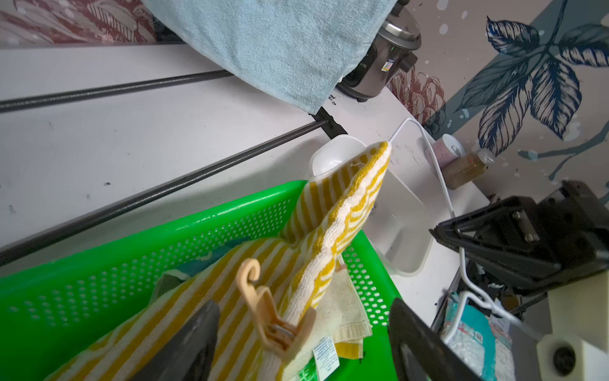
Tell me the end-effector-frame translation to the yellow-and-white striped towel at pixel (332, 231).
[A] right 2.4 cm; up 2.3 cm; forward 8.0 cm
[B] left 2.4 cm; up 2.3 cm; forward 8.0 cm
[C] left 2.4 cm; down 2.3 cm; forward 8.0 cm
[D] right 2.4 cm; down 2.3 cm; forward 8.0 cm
D
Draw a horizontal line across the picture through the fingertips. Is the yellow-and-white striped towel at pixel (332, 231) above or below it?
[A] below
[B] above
B
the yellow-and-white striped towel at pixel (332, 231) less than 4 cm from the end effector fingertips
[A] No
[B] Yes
A
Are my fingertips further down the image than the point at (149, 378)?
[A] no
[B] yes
A
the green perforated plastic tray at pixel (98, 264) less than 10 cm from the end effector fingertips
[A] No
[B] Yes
A
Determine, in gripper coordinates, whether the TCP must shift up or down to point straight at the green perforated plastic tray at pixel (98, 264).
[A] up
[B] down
B
